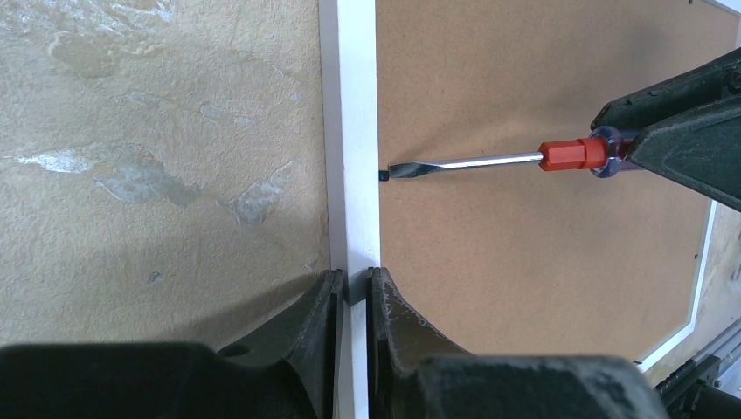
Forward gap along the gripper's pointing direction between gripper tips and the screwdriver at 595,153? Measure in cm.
3.7
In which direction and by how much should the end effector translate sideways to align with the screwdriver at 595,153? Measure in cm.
9.6 right
